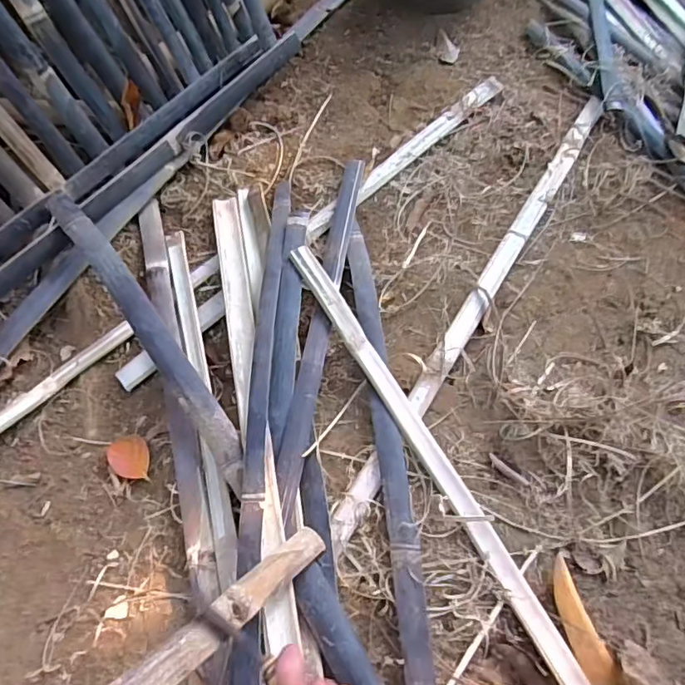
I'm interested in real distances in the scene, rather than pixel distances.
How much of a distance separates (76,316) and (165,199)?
0.843ft

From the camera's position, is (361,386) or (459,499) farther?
(361,386)

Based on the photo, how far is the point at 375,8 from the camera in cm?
117.3

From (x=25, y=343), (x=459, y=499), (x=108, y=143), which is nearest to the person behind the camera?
(x=459, y=499)

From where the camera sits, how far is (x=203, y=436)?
69.4 centimetres

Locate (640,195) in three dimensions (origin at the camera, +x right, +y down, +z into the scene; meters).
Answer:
(0.512, -0.252, 0.919)

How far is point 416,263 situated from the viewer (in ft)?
2.843

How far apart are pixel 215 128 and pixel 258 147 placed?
0.095 m

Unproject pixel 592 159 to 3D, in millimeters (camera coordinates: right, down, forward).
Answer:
(447, -328, 957)

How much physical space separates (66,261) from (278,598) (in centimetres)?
63.7

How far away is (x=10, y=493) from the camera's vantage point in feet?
2.466

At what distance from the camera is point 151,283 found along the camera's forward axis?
86.4cm

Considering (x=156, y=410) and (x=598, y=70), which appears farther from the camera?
(x=598, y=70)

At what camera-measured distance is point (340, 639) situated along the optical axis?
585 mm

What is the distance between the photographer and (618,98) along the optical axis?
958 mm

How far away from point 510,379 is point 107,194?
0.726 m

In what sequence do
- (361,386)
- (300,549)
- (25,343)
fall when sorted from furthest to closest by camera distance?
(25,343) → (361,386) → (300,549)

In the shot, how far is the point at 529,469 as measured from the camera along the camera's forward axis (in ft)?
2.278

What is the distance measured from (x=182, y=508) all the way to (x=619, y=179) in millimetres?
880

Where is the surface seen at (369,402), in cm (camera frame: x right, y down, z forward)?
(3.7, 8.1, 72.2)

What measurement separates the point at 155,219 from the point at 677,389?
2.812ft

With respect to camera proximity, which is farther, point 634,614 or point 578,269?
point 578,269

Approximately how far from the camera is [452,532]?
65.2cm
